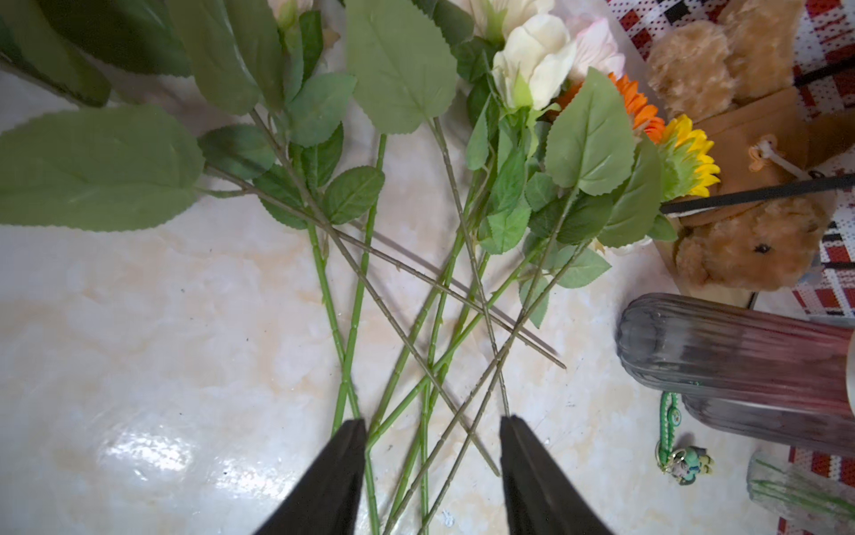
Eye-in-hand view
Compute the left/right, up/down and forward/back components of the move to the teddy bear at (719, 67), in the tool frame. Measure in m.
Shift 0.287 m right, 0.117 m up and 0.287 m forward.
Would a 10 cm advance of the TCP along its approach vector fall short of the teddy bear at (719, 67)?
Yep
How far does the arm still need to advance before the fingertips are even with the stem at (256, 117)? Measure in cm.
Something like 12.7 cm.
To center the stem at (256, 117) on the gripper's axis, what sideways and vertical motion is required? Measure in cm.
In the gripper's own frame, pointing the fingers straight at the stem at (256, 117) calls for a shift of 10.1 cm left and 8.0 cm up.
